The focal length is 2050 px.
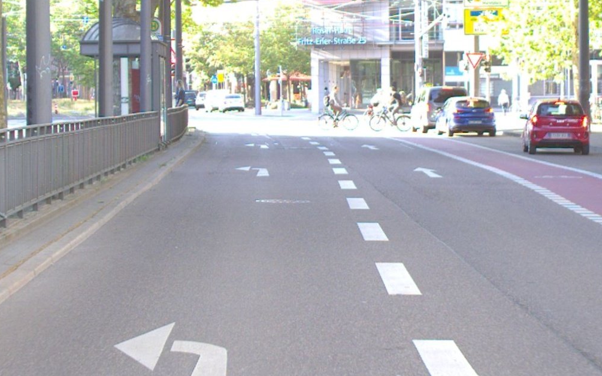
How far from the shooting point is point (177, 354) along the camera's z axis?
12.4 m

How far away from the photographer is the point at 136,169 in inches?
1405

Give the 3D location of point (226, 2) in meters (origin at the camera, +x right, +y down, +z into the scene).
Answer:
(-2.77, -6.85, 75.85)

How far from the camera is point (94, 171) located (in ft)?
90.9

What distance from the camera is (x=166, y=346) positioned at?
1290 cm

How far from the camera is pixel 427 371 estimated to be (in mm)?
11922

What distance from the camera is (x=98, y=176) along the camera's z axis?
28.0 meters

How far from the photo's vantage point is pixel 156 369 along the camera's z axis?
11.7 m

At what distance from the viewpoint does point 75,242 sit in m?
20.5

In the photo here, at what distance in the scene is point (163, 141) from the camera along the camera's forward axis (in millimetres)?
43317
